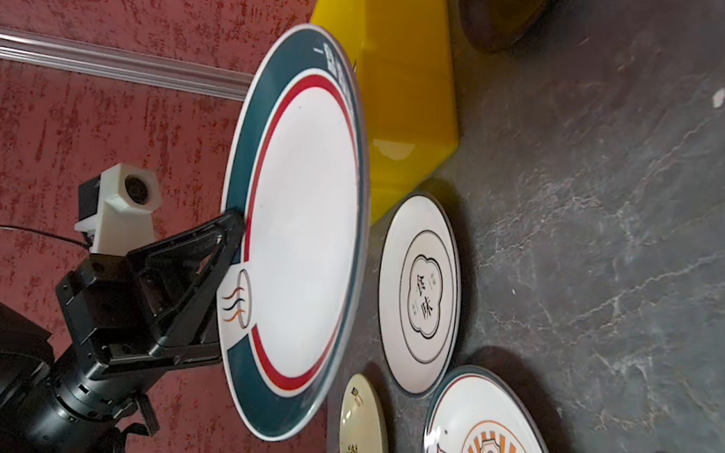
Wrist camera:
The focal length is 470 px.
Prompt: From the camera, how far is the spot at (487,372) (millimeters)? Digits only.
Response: 322

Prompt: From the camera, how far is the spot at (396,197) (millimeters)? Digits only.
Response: 517

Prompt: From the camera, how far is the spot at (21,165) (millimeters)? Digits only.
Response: 742

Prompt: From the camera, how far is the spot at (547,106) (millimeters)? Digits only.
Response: 303

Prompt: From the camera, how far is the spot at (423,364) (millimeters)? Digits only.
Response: 438

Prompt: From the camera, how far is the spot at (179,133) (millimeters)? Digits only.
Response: 822

